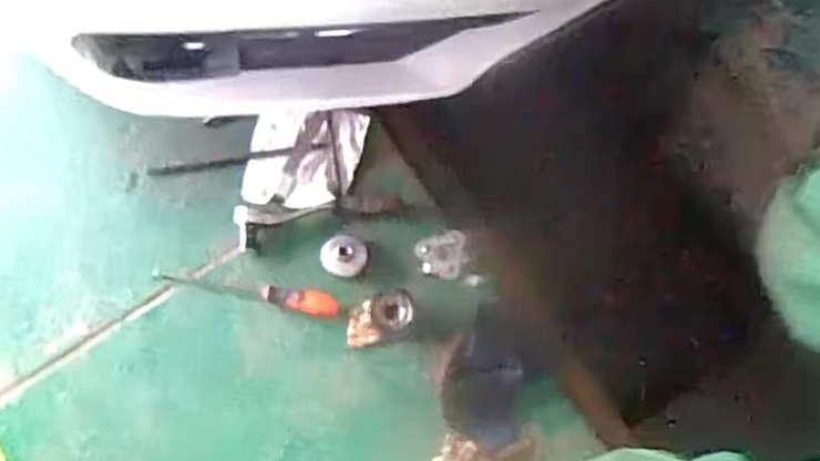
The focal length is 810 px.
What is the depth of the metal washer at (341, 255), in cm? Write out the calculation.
Edge pixels: (319, 255), (368, 255)
Actual size ~ 7.3 cm
Apparent size = 368 - 319 = 49 px
Depth = focal length * actual size / apparent size = 810 * 7.3 / 49 = 120.7 cm
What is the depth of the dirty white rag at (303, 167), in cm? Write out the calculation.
Edge pixels: (247, 161), (360, 160)
Actual size ~ 17.9 cm
Apparent size = sqrt((360 - 247)**2 + (161 - 160)**2) = 113 px
Depth = focal length * actual size / apparent size = 810 * 17.9 / 113 = 128.3 cm
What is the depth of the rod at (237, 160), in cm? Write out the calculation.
Edge pixels: (146, 174), (329, 145)
Actual size ~ 28.8 cm
Apparent size = sqrt((329 - 146)**2 + (174 - 145)**2) = 185 px
Depth = focal length * actual size / apparent size = 810 * 28.8 / 185 = 126.1 cm
